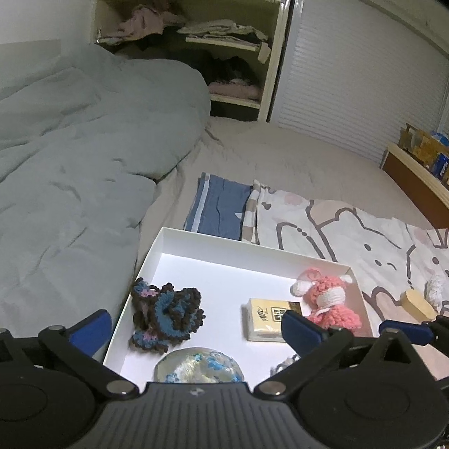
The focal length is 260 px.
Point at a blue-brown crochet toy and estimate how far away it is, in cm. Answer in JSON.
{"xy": [166, 315], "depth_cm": 26.5}
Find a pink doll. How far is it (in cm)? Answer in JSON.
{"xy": [324, 292], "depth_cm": 32.5}
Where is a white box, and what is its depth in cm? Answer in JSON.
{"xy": [230, 271], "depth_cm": 38.3}
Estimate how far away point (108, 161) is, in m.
0.372
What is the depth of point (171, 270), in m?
0.371
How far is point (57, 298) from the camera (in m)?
0.236
